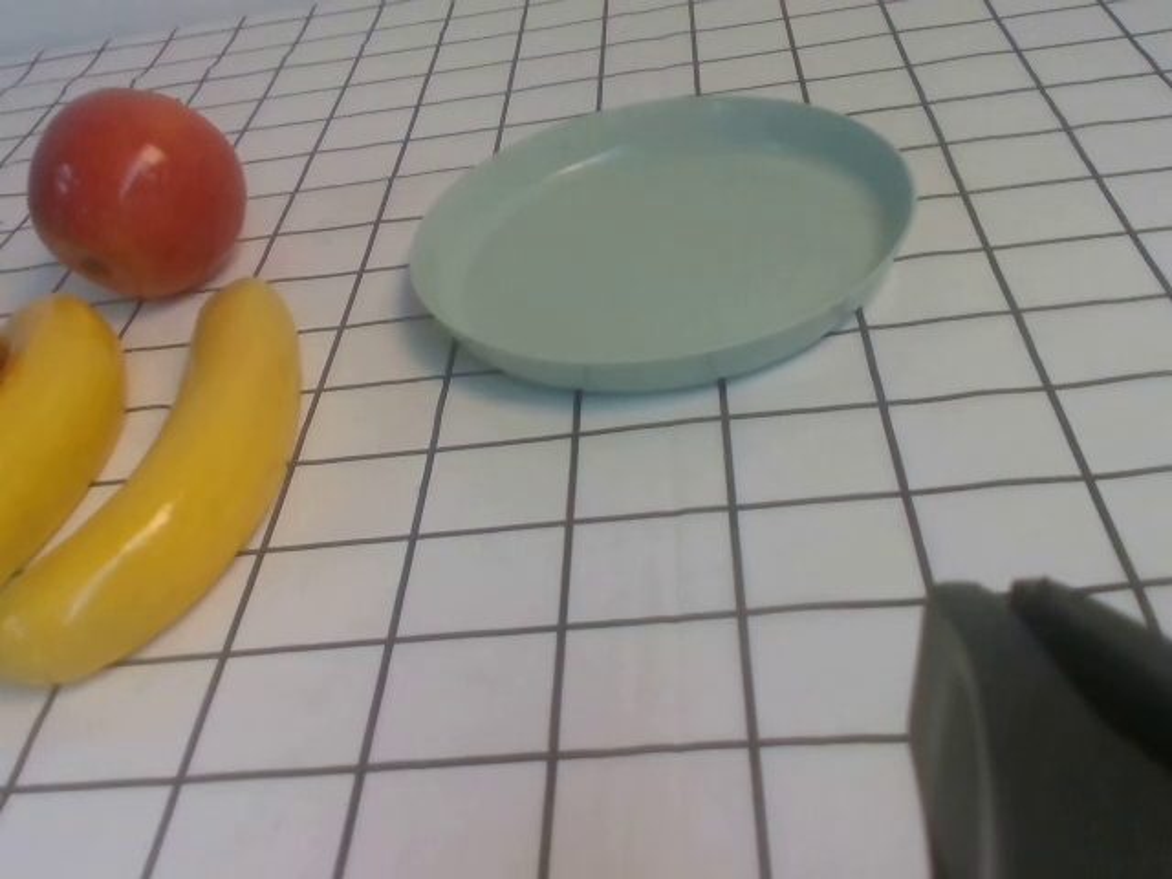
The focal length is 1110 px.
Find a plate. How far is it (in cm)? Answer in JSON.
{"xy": [678, 242], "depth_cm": 48.6}
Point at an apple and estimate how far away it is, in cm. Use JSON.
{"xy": [136, 182], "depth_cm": 48.3}
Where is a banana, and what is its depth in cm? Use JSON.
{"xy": [152, 550], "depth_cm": 34.0}
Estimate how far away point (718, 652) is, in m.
0.31
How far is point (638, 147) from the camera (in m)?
0.56
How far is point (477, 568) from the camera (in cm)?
35.5
